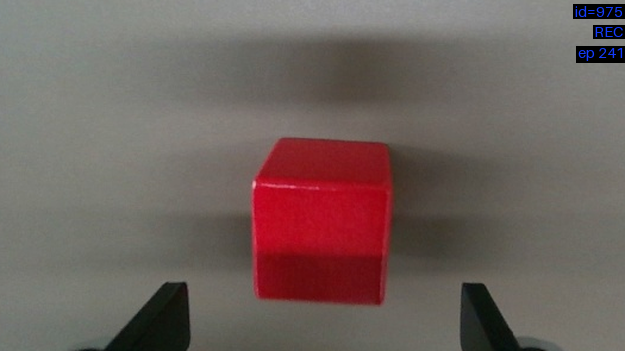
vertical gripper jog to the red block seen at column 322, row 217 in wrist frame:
up 2.6 cm
